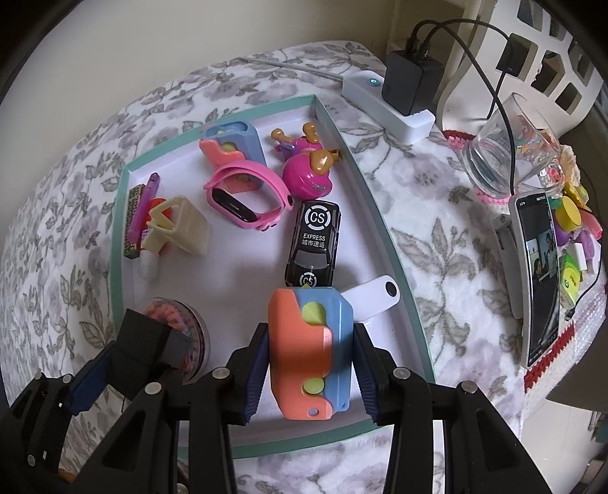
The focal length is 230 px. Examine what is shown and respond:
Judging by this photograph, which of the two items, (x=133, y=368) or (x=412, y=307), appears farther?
(x=412, y=307)

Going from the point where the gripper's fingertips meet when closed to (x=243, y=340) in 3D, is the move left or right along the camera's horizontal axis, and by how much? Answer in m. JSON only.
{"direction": "left", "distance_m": 0.050}

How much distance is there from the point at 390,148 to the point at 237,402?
24.7cm

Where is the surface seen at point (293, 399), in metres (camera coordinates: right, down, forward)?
(-0.007, 0.063, 0.100)

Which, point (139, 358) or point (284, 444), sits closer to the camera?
point (139, 358)

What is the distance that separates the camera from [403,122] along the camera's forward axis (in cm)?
18.9

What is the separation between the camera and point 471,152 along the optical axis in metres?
0.206

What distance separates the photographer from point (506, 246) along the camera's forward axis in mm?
180

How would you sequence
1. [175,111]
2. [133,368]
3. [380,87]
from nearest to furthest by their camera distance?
[133,368], [380,87], [175,111]

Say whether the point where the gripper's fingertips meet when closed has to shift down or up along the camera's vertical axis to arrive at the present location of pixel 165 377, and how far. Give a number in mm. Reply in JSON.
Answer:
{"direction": "down", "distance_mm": 21}

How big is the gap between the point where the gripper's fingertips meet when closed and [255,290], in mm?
64

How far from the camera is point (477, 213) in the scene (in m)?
0.188

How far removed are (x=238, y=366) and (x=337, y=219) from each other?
11.9 cm

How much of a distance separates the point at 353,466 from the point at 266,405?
0.297 feet

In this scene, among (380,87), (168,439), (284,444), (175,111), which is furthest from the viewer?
(175,111)

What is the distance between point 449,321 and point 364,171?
0.503ft

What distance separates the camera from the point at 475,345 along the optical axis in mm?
157

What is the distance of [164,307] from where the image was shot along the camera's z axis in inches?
5.89

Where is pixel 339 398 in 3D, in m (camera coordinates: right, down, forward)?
(0.015, 0.064, 0.101)

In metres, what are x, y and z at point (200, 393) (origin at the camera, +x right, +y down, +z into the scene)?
(-0.037, 0.043, 0.065)

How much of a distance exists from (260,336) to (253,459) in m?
0.130

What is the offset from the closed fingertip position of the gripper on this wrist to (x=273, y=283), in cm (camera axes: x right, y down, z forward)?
(-2.7, -2.5, 4.7)

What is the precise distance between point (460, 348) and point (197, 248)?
0.231 metres

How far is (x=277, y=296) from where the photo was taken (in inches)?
4.29

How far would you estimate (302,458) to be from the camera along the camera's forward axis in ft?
0.457

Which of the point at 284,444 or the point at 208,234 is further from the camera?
the point at 208,234

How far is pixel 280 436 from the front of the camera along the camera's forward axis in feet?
0.464
